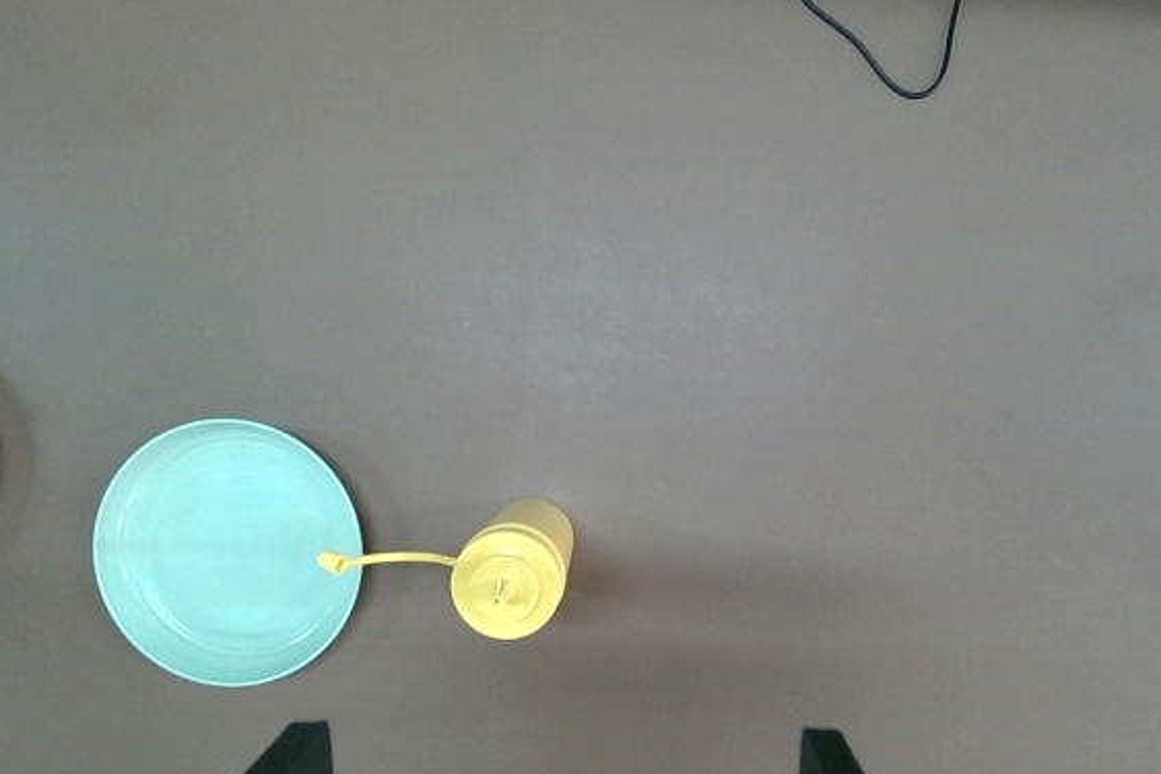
Looking at the picture, what's the actual width of the round mint-green plate in inches? Digits only.
Answer: 7.5
How far is the round mint-green plate from where the picture was taken in inches? Digits only.
Answer: 23.5
